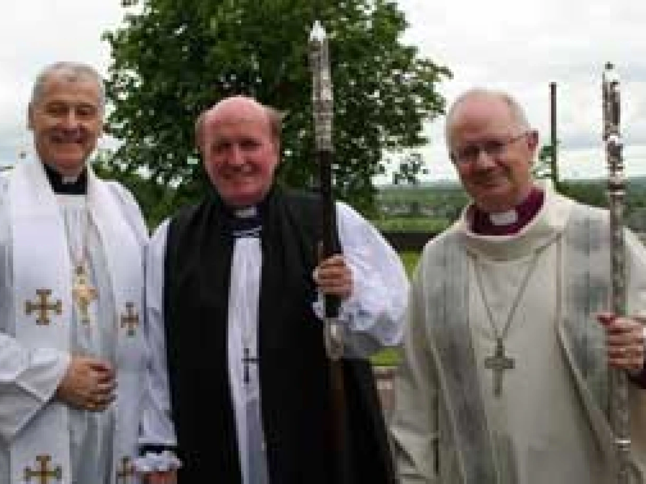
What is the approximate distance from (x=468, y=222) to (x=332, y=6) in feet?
48.7

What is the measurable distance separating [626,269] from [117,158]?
640 inches

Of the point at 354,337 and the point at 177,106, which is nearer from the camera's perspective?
the point at 354,337

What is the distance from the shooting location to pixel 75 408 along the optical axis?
4500 millimetres

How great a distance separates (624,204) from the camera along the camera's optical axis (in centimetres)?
384

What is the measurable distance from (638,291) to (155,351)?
5.98 ft

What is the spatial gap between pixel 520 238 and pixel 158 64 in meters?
15.1

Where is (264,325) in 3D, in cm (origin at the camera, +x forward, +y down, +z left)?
(455, 31, 22)

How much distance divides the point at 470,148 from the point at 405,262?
21861 mm

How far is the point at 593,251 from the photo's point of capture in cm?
411

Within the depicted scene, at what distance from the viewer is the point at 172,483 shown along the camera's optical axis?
454 cm

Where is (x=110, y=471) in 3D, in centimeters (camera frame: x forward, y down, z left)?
(463, 86, 79)

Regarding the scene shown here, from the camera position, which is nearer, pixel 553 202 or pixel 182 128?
pixel 553 202

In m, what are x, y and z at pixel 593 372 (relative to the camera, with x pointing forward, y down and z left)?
(3.99, 0.42, -0.87)

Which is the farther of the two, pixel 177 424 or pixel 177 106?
pixel 177 106

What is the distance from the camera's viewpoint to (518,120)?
4073 mm

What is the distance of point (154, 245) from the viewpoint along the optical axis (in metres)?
4.84

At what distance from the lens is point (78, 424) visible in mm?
4563

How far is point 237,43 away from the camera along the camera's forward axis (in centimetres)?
1757

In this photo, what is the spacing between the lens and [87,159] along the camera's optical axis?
186 inches

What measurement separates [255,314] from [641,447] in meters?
1.46
